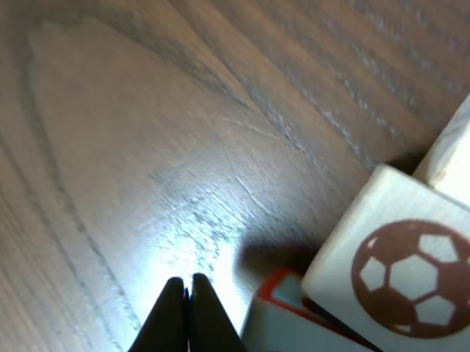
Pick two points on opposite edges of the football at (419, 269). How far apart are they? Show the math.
Real size: about 2.1 cm
Endpoints: (419, 220), (419, 337)
Size in pixels = 337 - 220 = 117 px
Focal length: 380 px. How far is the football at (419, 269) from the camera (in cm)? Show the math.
Depth = focal length * real size / size in pixels = 380 * 2.1 / 117 = 6.8 cm
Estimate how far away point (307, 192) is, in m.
0.105
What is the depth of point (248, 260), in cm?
11.2
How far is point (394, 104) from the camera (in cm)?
9.5
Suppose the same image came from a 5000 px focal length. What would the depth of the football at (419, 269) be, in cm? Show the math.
Depth = focal length * real size / size in pixels = 5000 * 2.1 / 117 = 89.7 cm
